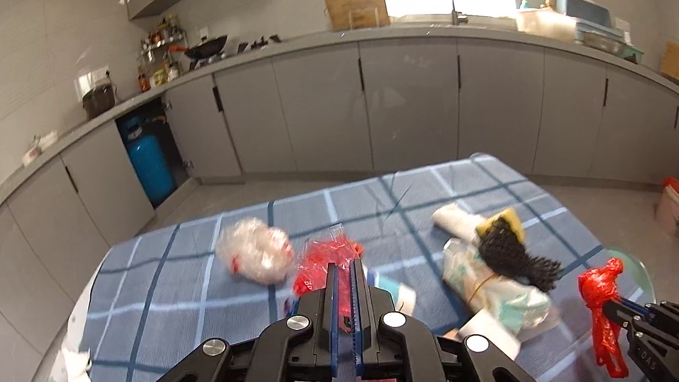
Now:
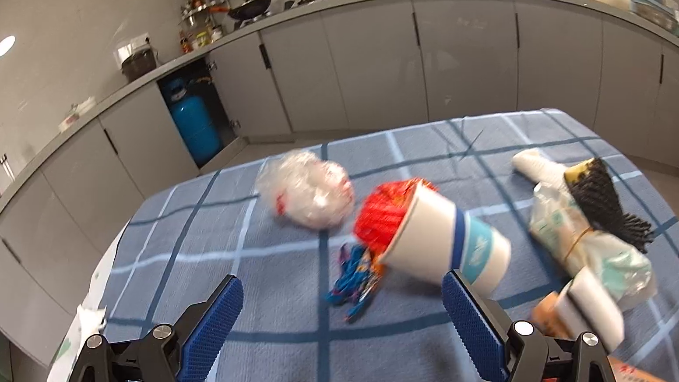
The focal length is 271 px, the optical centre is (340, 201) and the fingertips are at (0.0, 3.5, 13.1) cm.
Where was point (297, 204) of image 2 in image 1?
[248, 265]
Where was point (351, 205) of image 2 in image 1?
[292, 264]
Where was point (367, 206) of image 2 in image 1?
[303, 267]
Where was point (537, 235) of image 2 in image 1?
[449, 282]
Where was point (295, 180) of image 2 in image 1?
[246, 246]
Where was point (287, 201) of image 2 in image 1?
[241, 262]
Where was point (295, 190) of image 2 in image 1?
[246, 254]
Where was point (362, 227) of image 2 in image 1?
[299, 284]
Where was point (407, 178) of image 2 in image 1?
[340, 236]
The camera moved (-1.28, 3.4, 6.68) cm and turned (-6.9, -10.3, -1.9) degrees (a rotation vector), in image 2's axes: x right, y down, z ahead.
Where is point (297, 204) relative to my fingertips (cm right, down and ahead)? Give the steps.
In image 1: (248, 265)
Lens distortion: too large to triangulate
Depth ≈ 27.5 cm
Right of the camera = (x - centre x) × depth / focal length = (297 - 340) × 27.5 / 271 = -4.4 cm
Down from the camera = (y - centre y) × depth / focal length = (204 - 201) × 27.5 / 271 = 0.3 cm
Offset = (right, down, depth) - fingertips = (-4.4, 0.3, 27.5) - (0.0, 3.5, 13.1) = (-4.4, -3.2, 14.4) cm
Between the fingers? no
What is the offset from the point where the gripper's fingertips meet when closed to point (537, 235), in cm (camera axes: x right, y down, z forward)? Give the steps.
In image 1: (449, 282)
Lens distortion: too large to triangulate
Depth ≈ 20.9 cm
Right of the camera ≈ 19.1 cm
Down from the camera ≈ 3.2 cm
Offset = (right, down, depth) - fingertips = (19.1, 3.2, 20.9) - (0.0, 3.5, 13.1) = (19.1, -0.3, 7.8) cm
Between the fingers? no
